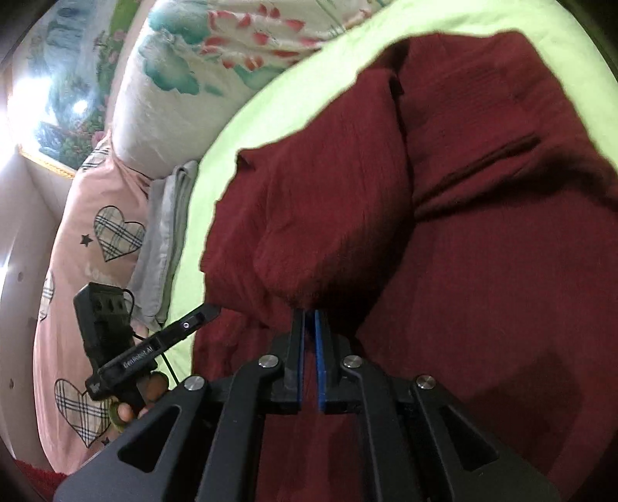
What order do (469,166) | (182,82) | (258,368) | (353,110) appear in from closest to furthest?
(258,368) → (469,166) → (353,110) → (182,82)

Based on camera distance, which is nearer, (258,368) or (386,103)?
(258,368)

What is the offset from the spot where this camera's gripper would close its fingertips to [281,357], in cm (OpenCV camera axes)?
(-1.0, 0.5, -4.3)

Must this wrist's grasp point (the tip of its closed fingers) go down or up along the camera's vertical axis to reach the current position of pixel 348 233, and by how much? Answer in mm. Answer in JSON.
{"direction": "up", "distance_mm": 47}

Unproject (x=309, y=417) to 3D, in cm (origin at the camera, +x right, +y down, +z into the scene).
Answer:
(0.4, 11.9, 14.1)

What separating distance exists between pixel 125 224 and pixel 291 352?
84.0 cm

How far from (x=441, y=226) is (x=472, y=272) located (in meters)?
0.034

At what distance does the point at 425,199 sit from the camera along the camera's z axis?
4.85 inches

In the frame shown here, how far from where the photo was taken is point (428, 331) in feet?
0.350

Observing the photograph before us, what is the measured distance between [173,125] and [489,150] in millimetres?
678

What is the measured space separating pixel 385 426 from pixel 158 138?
766mm

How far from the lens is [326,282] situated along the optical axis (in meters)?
0.127

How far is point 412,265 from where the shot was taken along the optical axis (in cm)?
12.7

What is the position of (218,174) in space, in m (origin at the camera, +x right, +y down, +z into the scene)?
(-0.191, -0.171, 0.479)

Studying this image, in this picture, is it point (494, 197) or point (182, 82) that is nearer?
point (494, 197)

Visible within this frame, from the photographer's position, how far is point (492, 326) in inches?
3.18

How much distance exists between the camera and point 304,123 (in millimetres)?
297

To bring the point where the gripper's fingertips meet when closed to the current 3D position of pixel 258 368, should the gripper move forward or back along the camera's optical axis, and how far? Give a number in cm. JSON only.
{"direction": "back", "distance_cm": 5.3}

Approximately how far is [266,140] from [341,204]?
0.918 ft

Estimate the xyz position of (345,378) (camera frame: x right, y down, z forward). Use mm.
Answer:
(15, 46, 76)

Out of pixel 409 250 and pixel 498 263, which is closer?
pixel 498 263

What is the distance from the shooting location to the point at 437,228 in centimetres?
12.0

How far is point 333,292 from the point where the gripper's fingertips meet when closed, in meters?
0.021

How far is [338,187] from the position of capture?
5.71 inches

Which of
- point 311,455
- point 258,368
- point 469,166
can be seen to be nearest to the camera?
point 258,368

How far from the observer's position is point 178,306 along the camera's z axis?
46.1 centimetres

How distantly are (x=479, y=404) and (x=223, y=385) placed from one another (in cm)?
11.3
